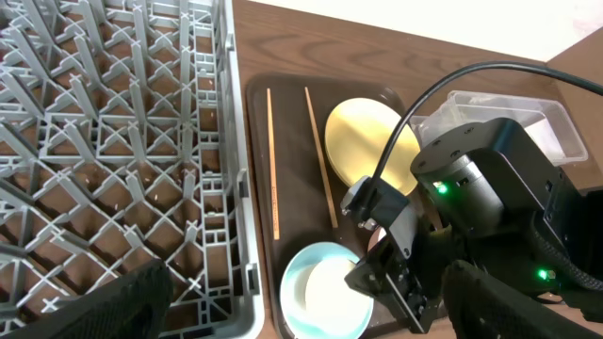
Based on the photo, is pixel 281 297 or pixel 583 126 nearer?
pixel 281 297

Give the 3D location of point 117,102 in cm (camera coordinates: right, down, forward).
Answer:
(-23.7, -8.6, 38.6)

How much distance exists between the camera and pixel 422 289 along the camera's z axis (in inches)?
10.11

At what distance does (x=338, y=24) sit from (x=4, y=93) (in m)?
0.541

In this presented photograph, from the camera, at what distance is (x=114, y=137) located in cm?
36.9

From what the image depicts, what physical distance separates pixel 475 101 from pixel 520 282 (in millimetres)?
440

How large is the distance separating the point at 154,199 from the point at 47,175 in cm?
11.2

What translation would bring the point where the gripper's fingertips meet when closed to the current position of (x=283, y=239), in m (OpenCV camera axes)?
(-0.027, 0.060, 0.317)

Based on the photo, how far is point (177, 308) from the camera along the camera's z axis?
333mm

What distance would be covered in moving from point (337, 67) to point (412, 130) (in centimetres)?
18.3

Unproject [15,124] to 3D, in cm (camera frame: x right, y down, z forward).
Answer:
(-32.2, -5.1, 33.8)

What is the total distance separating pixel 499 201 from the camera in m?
0.183

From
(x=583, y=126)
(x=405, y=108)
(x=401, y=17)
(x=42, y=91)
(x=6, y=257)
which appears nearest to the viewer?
(x=6, y=257)

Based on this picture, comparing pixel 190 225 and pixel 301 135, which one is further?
pixel 301 135

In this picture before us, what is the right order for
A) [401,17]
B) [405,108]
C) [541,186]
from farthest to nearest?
[401,17]
[405,108]
[541,186]

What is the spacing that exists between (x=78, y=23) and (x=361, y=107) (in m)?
0.432

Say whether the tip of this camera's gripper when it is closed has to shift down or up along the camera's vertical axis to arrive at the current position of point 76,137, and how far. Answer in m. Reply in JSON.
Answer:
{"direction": "up", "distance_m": 0.068}

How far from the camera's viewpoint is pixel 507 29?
0.739 meters

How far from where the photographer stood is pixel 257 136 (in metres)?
0.456

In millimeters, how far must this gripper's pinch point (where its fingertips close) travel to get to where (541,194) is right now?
158

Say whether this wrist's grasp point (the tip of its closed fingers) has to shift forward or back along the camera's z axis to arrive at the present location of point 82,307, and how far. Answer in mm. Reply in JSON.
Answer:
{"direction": "back", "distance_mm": 30}

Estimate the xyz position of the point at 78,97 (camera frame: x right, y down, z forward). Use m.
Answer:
(-0.246, -0.079, 0.331)

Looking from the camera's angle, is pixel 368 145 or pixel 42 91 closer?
pixel 42 91

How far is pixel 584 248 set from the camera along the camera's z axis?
0.178 metres

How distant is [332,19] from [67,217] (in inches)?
22.13

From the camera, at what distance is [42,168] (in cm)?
33.5

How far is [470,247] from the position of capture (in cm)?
22.0
